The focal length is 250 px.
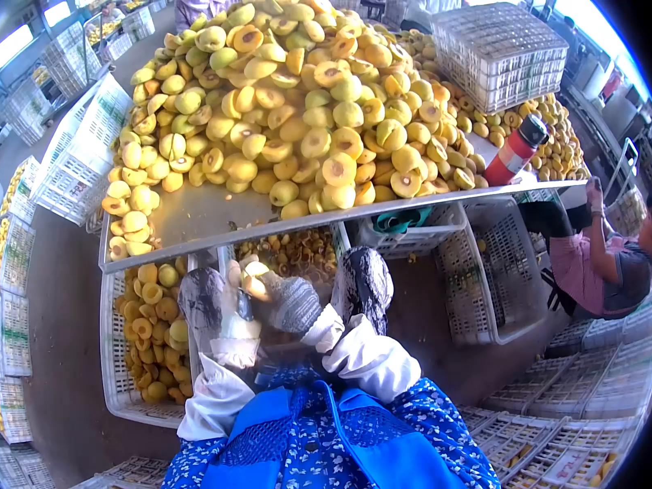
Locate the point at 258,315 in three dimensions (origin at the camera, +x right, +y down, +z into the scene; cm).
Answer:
(-10.1, 10.7, 35.9)

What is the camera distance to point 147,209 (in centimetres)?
49.2

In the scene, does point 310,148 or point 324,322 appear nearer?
point 324,322

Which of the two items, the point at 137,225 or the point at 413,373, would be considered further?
the point at 137,225

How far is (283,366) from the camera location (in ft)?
1.594

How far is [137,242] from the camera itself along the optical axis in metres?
0.442

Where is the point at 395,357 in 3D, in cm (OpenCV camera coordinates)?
(10.7, 16.7, 33.8)

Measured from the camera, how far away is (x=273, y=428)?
21.2 centimetres

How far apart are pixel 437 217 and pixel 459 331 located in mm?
438

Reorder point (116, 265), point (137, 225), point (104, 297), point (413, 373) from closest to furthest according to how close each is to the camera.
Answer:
point (413, 373)
point (116, 265)
point (137, 225)
point (104, 297)

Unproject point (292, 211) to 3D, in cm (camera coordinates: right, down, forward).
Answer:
(-7.0, -6.9, 51.5)

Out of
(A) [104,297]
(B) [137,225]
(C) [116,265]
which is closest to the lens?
(C) [116,265]

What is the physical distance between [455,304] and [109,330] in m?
1.201

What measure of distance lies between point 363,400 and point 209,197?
533 mm

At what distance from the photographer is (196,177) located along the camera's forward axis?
535 mm

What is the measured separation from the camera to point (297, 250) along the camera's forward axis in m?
0.755

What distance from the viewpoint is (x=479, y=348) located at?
80.9 centimetres

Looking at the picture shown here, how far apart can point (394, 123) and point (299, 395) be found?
1.644 feet

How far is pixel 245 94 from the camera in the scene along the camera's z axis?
1.425ft

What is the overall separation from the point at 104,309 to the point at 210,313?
0.448 m

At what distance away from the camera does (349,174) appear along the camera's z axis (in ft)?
1.523

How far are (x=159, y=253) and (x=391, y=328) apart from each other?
0.771m

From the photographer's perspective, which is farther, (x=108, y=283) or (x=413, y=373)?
(x=108, y=283)
